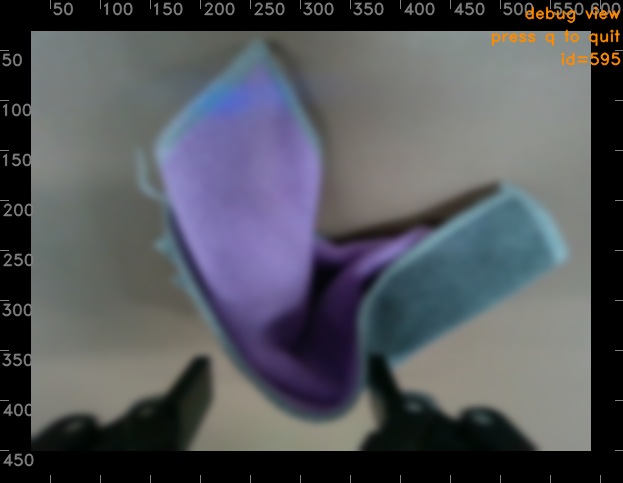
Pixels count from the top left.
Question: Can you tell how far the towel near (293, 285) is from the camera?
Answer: 14.3 cm.

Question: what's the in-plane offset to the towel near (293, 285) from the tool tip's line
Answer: Approximately 0.3 cm to the right and 4.4 cm up.

